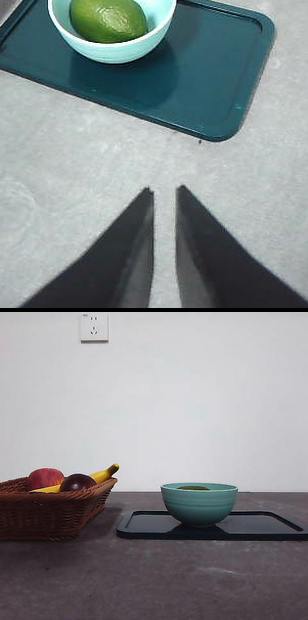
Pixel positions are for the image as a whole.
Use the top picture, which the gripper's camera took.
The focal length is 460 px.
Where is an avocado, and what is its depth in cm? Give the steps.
Position in the image: (108, 14)
Opposite edges: (70, 14), (144, 14)
Size in pixels = 144 - 70 = 74 px
Actual size ~ 7.3 cm
Depth = focal length * actual size / size in pixels = 460 * 7.3 / 74 = 45.4 cm
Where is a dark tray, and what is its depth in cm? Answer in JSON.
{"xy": [195, 83], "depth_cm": 44.4}
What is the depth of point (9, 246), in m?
0.361
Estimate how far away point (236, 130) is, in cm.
41.3
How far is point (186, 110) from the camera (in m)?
0.427
